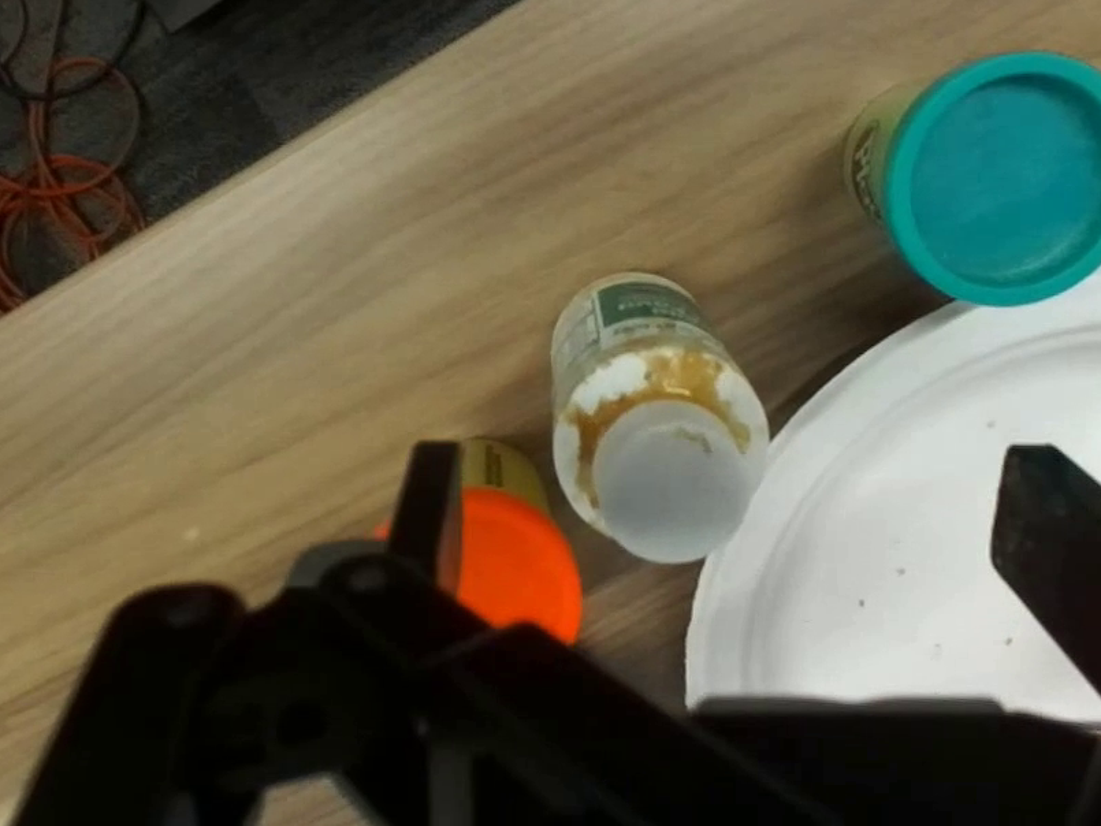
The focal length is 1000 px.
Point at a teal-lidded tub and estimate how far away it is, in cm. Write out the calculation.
Position in the image: (1010, 183)
Opposite edges: (962, 66), (1050, 297)
Size in pixels = sqrt((1050 - 962)^2 + (297 - 66)^2) = 247 px
Physical size ≈ 5.1 cm
Distance = focal length * physical size / size in pixels = 1000 * 5.1 / 247 = 20.6 cm
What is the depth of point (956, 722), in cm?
9.4
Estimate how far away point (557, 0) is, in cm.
24.2
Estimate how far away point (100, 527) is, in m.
0.278
